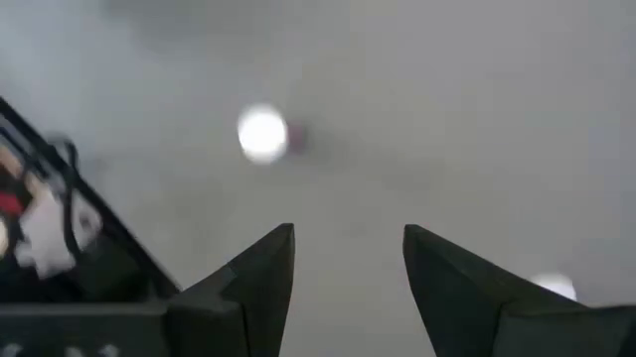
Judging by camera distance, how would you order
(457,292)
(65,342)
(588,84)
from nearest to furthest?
1. (65,342)
2. (457,292)
3. (588,84)

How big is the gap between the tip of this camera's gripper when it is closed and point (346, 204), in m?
0.121

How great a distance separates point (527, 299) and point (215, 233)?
22.7 cm

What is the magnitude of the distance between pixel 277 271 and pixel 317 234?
6.25 inches

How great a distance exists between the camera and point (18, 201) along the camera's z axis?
255 mm

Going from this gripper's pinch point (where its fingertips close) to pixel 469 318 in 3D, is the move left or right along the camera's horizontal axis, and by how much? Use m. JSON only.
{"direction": "right", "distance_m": 0.021}

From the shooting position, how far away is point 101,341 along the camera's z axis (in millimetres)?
36

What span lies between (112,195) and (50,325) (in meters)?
0.263

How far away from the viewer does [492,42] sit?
0.199m

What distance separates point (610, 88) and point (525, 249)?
0.366 ft

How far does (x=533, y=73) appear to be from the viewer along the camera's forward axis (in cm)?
19.9

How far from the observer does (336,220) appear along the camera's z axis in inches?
9.20

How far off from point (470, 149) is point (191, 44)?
207mm

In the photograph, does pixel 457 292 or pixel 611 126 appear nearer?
pixel 457 292

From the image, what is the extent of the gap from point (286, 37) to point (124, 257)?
19.8cm

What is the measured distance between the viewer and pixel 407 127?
216 millimetres

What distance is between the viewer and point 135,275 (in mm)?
242

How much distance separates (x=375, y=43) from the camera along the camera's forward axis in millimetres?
210

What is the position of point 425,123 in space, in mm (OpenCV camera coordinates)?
(70, -39, 213)

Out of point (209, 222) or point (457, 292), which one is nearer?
point (457, 292)

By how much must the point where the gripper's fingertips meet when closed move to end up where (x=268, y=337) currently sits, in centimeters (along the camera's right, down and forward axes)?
(-2.2, 1.7, -3.5)

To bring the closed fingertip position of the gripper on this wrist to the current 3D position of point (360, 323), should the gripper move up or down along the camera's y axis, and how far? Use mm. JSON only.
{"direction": "down", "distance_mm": 89}

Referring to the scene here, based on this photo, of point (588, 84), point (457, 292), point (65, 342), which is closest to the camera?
point (65, 342)

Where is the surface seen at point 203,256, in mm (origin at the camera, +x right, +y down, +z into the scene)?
(-93, 59, 255)

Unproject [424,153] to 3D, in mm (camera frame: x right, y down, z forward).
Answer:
(70, -20, 216)

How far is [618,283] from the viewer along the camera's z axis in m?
0.211

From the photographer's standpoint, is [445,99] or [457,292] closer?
[457,292]
